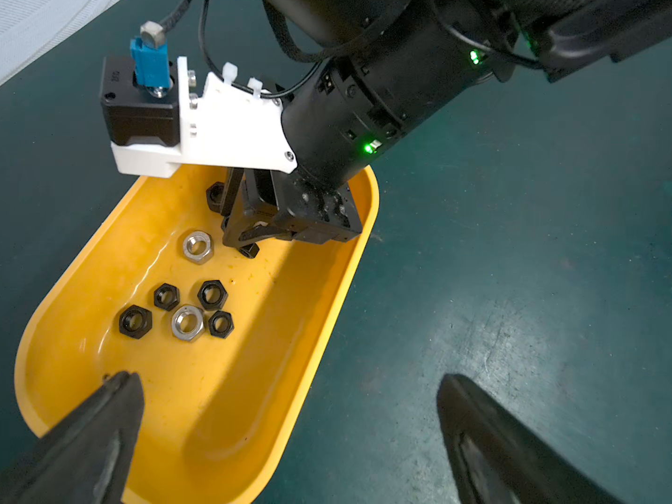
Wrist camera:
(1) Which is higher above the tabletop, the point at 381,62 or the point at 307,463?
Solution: The point at 381,62
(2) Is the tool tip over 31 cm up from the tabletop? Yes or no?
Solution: No
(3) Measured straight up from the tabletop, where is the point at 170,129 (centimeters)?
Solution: 15.2 cm
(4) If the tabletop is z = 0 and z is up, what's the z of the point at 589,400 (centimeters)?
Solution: 0.0 cm
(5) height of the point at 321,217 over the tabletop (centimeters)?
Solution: 10.4 cm
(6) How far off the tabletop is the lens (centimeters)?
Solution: 26.6 cm
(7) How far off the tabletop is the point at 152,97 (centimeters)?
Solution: 16.2 cm
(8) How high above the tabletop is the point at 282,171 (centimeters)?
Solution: 11.5 cm
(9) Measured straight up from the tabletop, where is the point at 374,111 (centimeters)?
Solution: 15.5 cm
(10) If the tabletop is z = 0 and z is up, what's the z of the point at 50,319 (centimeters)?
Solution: 5.8 cm
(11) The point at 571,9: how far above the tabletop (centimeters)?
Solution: 20.7 cm
